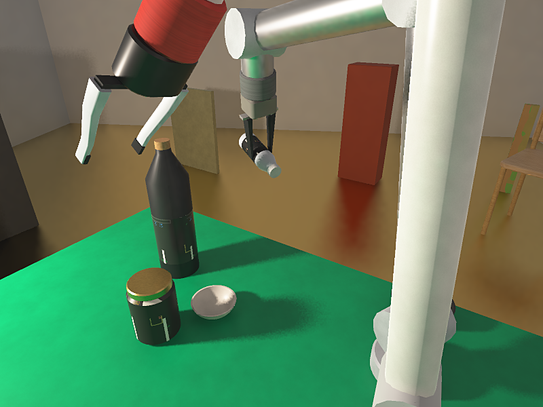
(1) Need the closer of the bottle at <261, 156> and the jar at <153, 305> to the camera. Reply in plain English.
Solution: Looks like the jar.
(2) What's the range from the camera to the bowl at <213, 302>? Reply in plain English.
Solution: Around 733 millimetres.
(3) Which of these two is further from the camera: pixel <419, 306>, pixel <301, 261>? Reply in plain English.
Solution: Pixel <301, 261> sits farther back.
